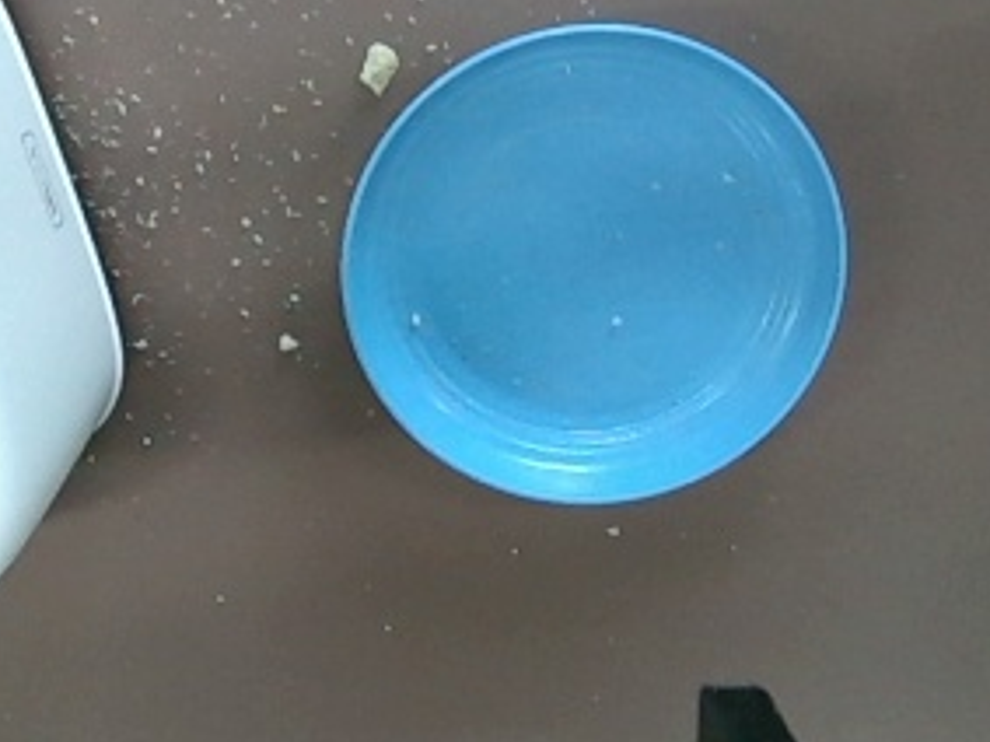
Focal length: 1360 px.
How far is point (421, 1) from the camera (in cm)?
52.9
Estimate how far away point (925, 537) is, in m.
0.585
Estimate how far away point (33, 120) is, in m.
0.515
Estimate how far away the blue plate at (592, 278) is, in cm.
53.3
